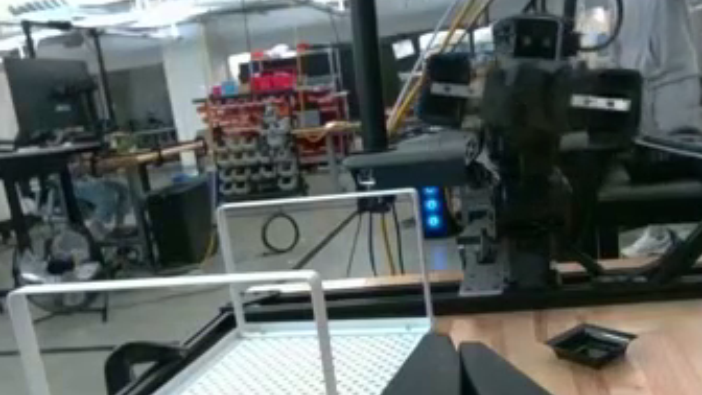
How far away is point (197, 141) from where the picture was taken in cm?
397.4

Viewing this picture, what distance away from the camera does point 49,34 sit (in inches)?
172.03

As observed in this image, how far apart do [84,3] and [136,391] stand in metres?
4.232

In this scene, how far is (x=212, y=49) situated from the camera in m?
4.383

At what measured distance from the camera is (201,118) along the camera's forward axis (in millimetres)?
4129

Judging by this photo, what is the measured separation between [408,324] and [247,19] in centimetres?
395.9

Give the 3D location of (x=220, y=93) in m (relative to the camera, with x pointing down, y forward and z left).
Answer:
(-0.594, 4.024, 0.742)

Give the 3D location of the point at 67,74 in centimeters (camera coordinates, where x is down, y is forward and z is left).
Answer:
(-64.1, 373.4, 148.2)

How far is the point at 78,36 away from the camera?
438.8 centimetres

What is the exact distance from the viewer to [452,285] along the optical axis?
652mm

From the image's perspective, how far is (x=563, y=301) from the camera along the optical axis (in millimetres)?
584

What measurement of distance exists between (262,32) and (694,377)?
4.118 m

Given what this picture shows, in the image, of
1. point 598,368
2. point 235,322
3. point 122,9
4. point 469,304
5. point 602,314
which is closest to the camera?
point 598,368

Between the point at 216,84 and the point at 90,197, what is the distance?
1.118 m

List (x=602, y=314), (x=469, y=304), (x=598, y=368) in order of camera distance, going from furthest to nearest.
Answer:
(x=469, y=304), (x=602, y=314), (x=598, y=368)

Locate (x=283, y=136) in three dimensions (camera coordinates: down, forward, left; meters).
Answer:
(-0.332, 3.867, 0.371)

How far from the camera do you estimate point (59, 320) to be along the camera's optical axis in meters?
3.451

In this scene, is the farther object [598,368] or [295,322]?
[295,322]

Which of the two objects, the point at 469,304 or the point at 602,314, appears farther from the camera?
the point at 469,304

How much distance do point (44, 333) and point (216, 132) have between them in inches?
55.18

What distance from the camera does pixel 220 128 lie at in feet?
12.989
